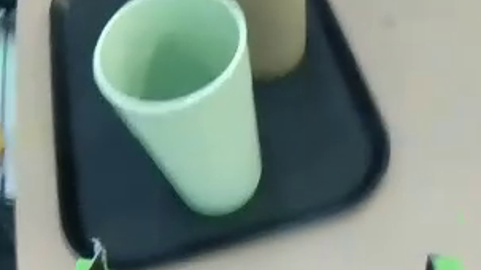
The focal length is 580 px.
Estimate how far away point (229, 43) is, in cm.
35.1
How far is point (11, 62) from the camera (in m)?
0.752
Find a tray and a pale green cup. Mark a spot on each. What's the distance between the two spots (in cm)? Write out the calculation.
Tray: at (323, 132), depth ≈ 45.5 cm
Pale green cup: at (170, 61), depth ≈ 37.6 cm
Gap across the image ≈ 11.9 cm
Depth gap = 45.5 - 37.6 = 7.9 cm
Total distance = √(gap across the image² + depth gap²) = √(11.9² + 7.9²) = 14.3 cm
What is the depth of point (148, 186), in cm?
44.8
